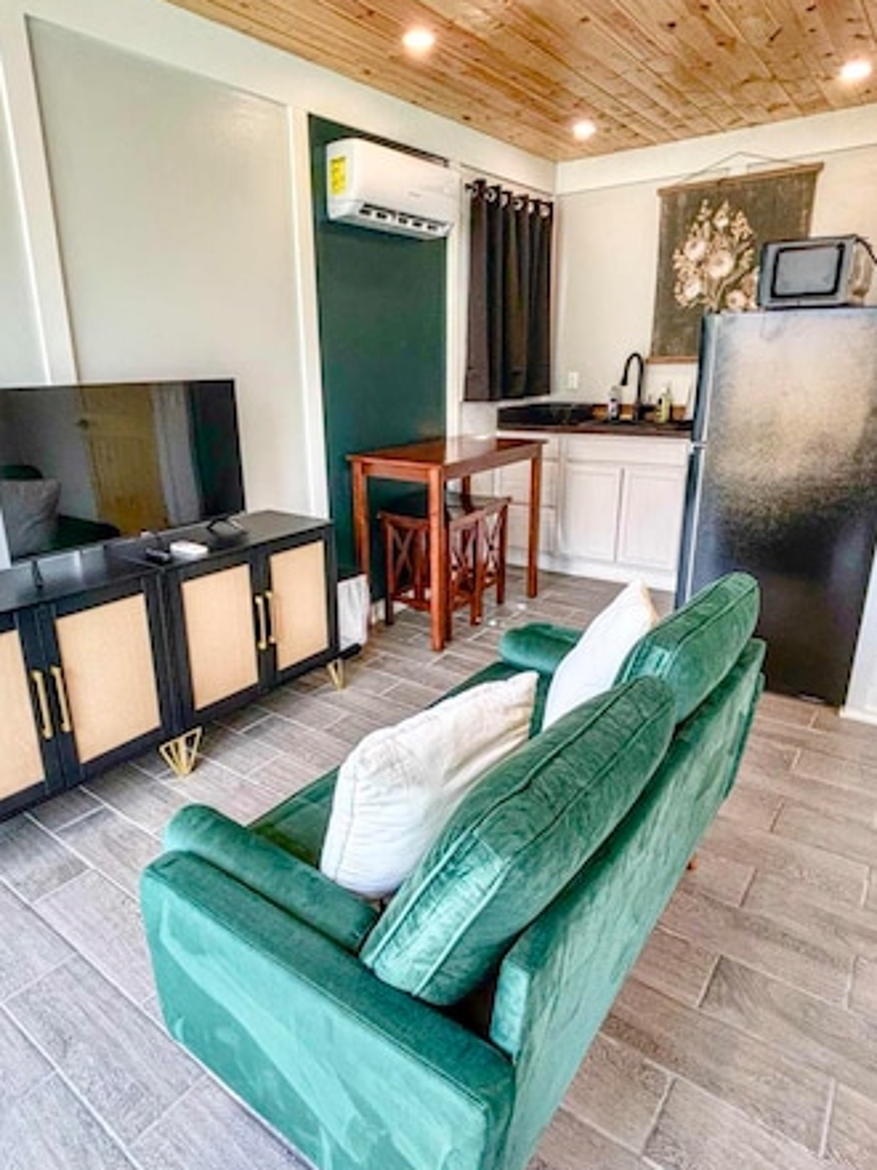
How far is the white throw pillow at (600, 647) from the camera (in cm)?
157.1
